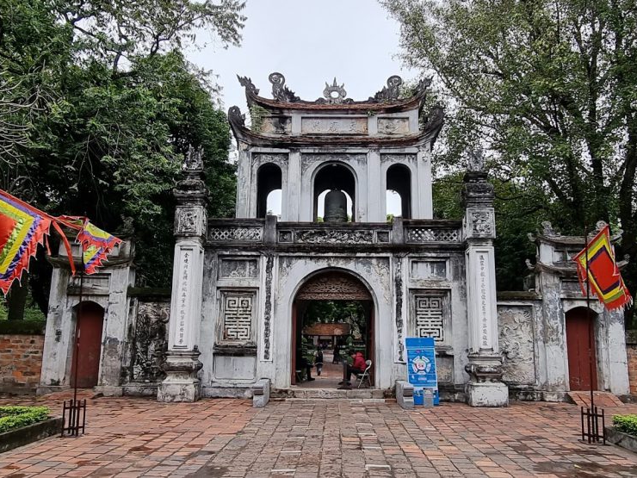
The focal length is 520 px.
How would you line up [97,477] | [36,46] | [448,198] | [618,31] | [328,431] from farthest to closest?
1. [448,198]
2. [618,31]
3. [36,46]
4. [328,431]
5. [97,477]

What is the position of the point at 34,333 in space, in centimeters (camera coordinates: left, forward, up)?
(717, 1341, -239)

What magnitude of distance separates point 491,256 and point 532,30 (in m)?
8.85

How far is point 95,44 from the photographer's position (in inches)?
515

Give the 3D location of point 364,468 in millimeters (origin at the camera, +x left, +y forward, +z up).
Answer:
(-553, 6266, -2742)

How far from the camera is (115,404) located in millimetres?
11551

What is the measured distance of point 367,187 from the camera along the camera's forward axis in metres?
15.0

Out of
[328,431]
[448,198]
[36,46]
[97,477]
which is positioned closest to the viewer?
[97,477]

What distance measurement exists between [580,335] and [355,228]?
6207mm

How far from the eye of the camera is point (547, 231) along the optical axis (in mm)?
13234

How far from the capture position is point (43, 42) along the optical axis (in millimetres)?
11685

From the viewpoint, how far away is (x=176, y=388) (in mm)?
11927

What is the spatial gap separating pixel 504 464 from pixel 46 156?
1275cm

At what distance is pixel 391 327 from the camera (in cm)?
1293

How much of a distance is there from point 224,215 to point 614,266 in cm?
1314

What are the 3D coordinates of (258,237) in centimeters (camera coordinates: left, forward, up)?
(153, 1345, 4)

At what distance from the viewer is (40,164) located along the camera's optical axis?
45.9 feet

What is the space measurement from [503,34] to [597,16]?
9.07 feet

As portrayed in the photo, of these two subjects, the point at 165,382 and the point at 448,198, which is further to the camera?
the point at 448,198

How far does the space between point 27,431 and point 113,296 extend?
19.5ft

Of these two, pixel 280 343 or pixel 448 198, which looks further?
pixel 448 198

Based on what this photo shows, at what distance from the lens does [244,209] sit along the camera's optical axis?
14924mm
